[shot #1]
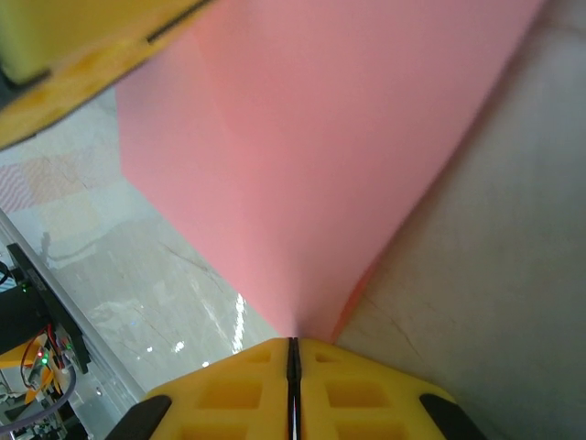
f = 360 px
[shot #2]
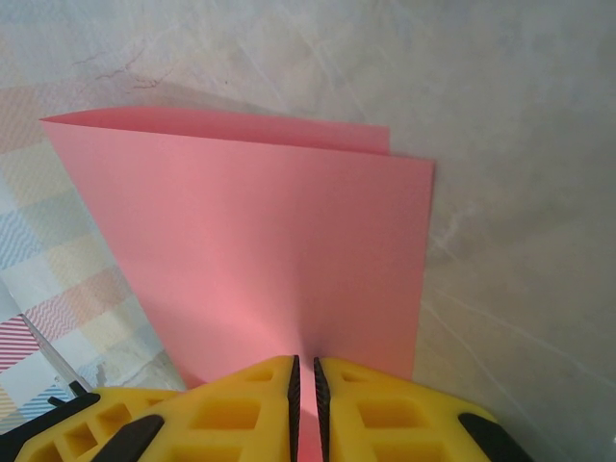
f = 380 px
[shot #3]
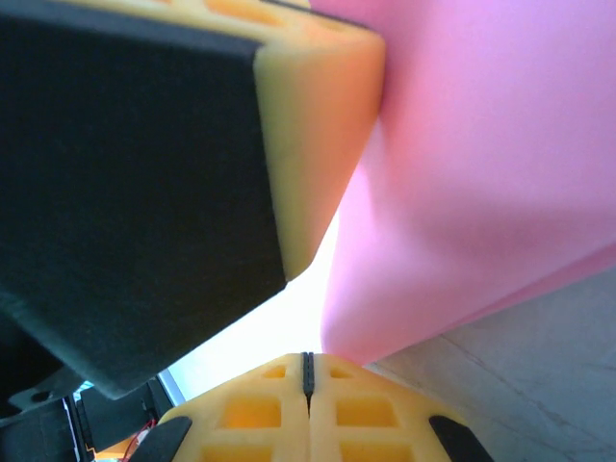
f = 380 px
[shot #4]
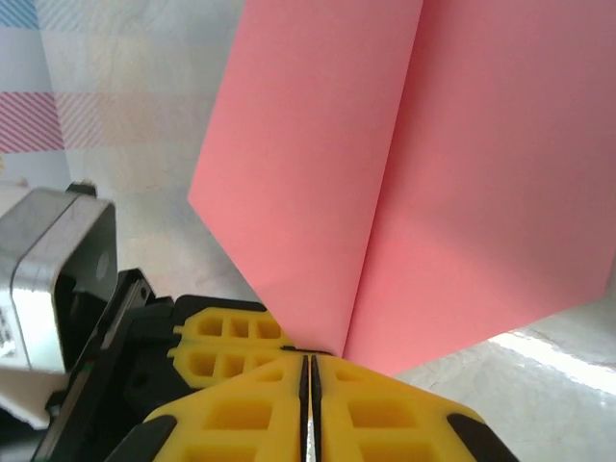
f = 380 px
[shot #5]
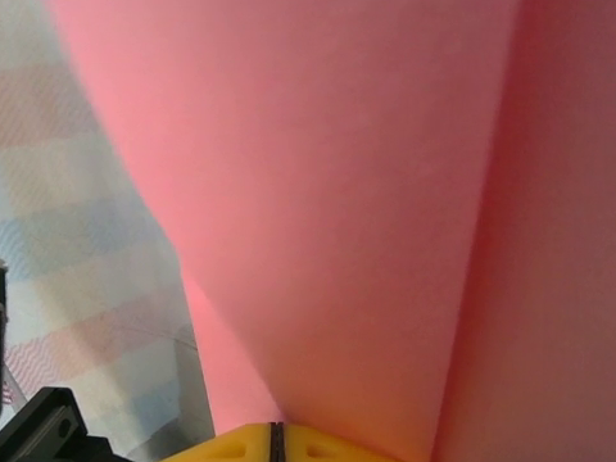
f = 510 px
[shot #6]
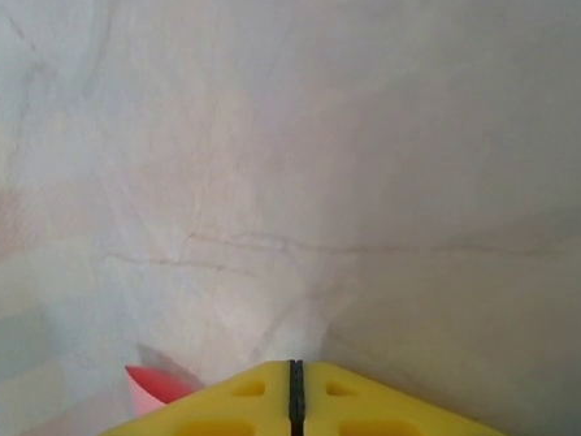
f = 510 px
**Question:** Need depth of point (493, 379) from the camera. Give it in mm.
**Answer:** 69 millimetres

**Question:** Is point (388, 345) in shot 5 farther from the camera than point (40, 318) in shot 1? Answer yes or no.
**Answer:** No

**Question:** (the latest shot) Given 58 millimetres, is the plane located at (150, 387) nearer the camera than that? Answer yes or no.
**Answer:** No

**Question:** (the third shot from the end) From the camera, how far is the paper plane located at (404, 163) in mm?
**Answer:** 122 millimetres

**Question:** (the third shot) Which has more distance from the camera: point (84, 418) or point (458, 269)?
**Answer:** Point (84, 418)

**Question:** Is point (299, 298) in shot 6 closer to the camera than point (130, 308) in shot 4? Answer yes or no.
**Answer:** Yes

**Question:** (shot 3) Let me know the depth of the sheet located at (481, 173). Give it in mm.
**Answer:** 59 millimetres

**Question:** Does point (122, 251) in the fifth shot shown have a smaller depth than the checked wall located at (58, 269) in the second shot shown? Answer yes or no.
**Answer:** Yes

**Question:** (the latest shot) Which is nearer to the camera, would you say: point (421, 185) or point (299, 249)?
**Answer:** Point (421, 185)

